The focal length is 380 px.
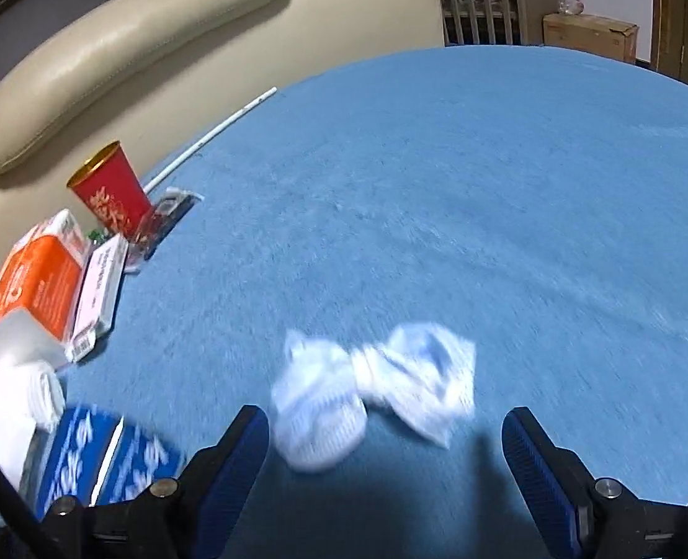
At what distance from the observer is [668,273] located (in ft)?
0.483

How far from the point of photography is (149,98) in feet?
1.410

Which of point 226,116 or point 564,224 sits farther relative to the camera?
point 226,116

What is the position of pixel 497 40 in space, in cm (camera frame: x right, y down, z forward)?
(72.2, -121.2, 152.6)

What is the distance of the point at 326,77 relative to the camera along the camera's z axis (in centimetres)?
49.5

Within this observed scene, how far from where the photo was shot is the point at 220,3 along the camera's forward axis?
40.1 cm

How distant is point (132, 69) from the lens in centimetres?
38.1

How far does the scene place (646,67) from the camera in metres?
1.424

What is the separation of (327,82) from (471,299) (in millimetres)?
416

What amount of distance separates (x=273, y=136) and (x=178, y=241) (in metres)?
0.162

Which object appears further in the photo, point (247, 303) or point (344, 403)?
point (247, 303)

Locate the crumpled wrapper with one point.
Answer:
[375, 384]

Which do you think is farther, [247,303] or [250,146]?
[250,146]

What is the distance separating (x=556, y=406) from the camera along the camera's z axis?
0.130 m

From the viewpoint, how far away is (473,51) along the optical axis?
0.437 meters

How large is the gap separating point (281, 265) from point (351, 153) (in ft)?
0.420

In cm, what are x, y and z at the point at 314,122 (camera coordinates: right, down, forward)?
(-3.4, -16.6, 38.1)

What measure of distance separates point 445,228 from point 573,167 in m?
0.110
